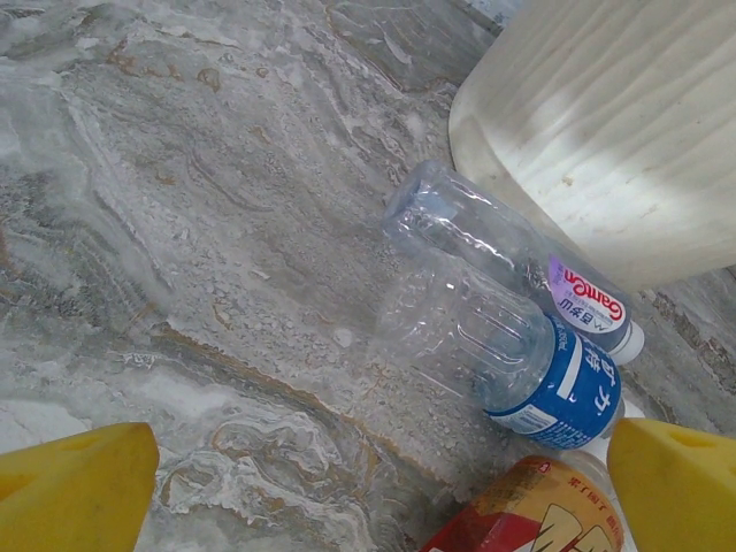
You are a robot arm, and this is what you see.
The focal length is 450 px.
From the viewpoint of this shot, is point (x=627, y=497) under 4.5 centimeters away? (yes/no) no
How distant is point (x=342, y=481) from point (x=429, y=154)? 22.0 centimeters
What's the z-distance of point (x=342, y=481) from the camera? 21.0 centimeters
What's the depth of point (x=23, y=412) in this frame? 16.7 centimeters
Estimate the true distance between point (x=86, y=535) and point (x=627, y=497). 9.7 centimeters
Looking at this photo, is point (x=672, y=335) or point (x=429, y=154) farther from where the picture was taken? point (x=672, y=335)
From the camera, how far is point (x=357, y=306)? 24.8 centimeters
